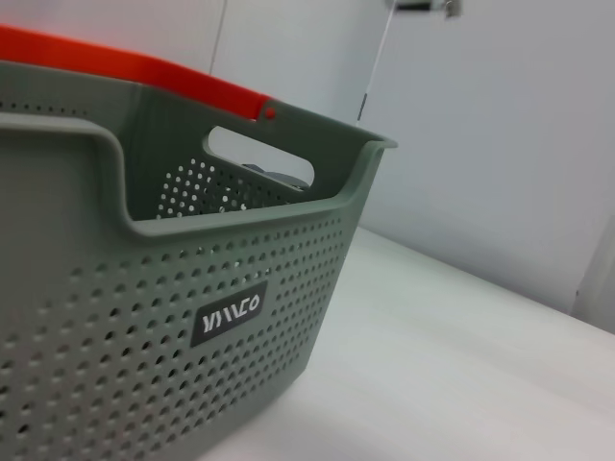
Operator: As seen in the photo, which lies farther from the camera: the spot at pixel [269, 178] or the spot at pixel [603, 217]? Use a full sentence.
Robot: In this photo, of the spot at pixel [269, 178] and the spot at pixel [603, 217], the more distant one is the spot at pixel [603, 217].
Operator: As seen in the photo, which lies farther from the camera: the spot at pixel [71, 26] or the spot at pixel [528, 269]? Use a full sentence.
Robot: In this photo, of the spot at pixel [71, 26] and the spot at pixel [528, 269], the more distant one is the spot at pixel [528, 269].
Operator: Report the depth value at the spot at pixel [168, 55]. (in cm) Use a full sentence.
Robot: From the look of it, the spot at pixel [168, 55] is 54.9 cm from the camera.
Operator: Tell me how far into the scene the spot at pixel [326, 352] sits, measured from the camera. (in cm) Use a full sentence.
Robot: The estimated depth of the spot at pixel [326, 352] from the camera is 50.9 cm.
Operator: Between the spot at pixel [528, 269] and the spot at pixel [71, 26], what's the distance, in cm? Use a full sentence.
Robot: The distance from the spot at pixel [528, 269] to the spot at pixel [71, 26] is 68.3 cm.
